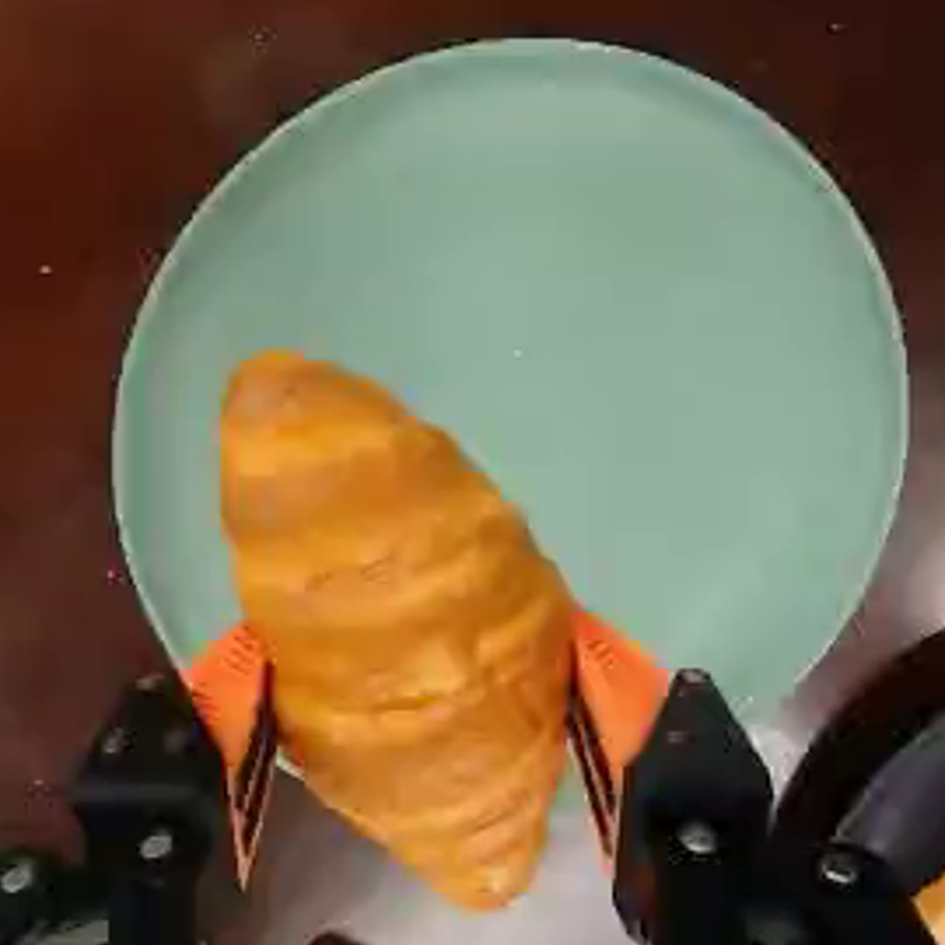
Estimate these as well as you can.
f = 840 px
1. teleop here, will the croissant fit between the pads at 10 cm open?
Yes.
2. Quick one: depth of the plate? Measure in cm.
About 27.5 cm.
